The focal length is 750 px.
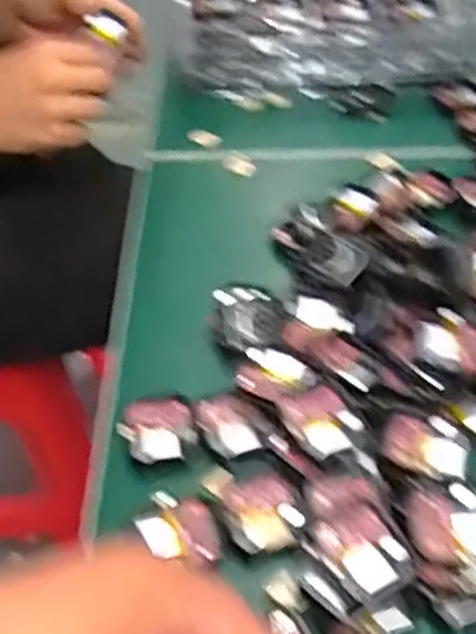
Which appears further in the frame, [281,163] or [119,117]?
[119,117]

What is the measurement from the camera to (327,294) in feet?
1.564

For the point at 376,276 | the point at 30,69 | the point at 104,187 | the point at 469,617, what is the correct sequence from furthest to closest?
the point at 104,187 > the point at 30,69 > the point at 376,276 > the point at 469,617

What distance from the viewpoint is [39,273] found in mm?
785

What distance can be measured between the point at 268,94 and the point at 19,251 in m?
0.305

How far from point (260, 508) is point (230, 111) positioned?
39.5cm

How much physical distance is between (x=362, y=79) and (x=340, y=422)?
36.3 centimetres

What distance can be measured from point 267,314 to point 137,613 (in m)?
0.240

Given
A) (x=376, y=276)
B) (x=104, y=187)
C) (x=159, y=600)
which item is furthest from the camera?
(x=104, y=187)

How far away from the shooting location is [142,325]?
1.934 feet

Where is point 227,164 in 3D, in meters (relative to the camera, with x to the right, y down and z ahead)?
(-0.008, -0.121, 0.590)

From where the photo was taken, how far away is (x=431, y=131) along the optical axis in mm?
626

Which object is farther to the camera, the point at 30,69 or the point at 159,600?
the point at 30,69

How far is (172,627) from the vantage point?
0.819 feet

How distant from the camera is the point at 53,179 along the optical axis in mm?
747

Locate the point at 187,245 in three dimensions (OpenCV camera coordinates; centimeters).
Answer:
(-4.0, -5.7, 59.2)

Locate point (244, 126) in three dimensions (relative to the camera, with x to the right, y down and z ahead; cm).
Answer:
(0.5, -16.9, 66.2)

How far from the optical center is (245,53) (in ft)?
2.082

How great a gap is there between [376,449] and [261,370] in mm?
83

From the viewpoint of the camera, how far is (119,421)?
0.417 meters

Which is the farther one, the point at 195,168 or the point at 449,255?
the point at 195,168

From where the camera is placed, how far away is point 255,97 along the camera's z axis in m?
0.652

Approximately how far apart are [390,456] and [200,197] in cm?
29.3
